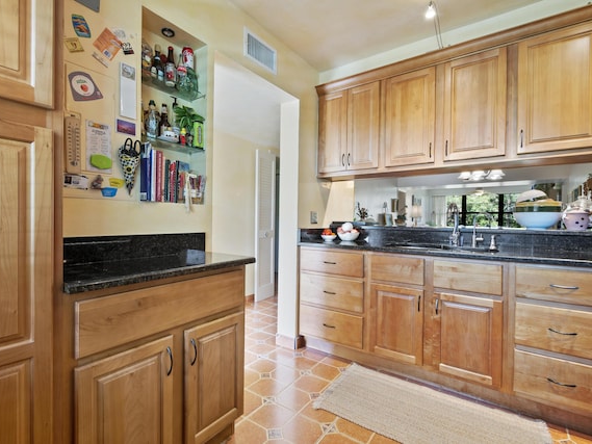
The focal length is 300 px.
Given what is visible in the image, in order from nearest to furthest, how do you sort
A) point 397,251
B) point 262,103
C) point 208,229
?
point 208,229
point 397,251
point 262,103

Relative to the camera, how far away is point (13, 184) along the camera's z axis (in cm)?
80

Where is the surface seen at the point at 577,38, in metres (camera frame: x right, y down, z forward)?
(1.69, -1.10, 1.89)

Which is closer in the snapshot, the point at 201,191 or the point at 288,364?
the point at 201,191

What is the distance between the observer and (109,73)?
4.55ft

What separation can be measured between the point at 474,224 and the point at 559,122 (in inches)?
32.9

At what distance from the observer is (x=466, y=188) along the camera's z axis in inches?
99.1

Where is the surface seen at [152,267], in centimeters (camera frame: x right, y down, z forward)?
(-59, 19, 122)

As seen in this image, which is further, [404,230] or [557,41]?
[404,230]

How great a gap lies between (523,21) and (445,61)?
53cm

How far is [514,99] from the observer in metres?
2.06

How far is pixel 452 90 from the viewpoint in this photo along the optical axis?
7.41 feet

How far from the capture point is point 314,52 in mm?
2670

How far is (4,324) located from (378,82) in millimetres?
2720

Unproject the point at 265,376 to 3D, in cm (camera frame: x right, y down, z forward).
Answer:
(-22, 112, 216)

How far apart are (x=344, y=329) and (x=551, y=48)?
233 cm

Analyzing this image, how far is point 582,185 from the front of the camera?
216 cm

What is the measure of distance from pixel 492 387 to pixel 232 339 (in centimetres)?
162

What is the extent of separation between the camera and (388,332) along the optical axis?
2.24 m

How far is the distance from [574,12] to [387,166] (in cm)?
137

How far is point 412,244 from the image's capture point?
8.57ft

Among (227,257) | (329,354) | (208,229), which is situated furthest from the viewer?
(329,354)

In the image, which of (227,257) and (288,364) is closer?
(227,257)
